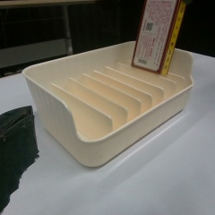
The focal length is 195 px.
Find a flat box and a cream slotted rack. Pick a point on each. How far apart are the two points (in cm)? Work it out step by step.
Flat box: pixel (156, 33), depth ≈ 29.7 cm
Cream slotted rack: pixel (58, 73), depth ≈ 28.8 cm
Difference across the image ≈ 16.0 cm
Depth difference = 29.7 − 28.8 = 0.9 cm
Total distance = √(difference across the image² + depth difference²) = √(16.0² + 0.9²) = 16.0 cm
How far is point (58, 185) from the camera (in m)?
0.21
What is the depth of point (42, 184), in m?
0.21
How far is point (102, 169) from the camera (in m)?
0.23
